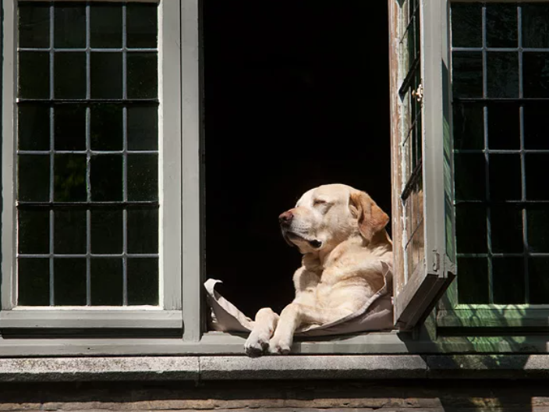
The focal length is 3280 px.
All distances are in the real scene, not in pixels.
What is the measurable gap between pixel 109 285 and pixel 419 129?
1.94 metres

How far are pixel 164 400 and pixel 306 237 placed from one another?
69.5 inches

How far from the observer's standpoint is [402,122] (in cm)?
1548

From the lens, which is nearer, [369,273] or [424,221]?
[424,221]

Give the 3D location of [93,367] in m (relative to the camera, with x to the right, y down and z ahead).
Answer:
(-0.83, 0.74, 15.05)

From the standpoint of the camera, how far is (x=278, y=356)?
15.2 meters

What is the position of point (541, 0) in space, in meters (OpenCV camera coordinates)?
(1.33, -1.02, 16.37)

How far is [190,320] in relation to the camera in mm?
15552

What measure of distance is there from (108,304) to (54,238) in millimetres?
429

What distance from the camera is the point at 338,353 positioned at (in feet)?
50.6

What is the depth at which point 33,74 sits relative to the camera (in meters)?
16.1

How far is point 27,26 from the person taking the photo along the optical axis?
636 inches

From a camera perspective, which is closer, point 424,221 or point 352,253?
point 424,221

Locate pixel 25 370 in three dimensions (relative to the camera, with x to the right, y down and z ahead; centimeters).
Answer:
(-114, 75, 1500)

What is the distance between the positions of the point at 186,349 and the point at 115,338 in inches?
13.7

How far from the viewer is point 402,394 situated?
49.9 ft

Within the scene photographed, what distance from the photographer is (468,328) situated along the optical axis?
15.6m

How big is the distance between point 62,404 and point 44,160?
55.7 inches

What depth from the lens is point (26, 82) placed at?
16065mm

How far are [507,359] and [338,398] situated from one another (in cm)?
83
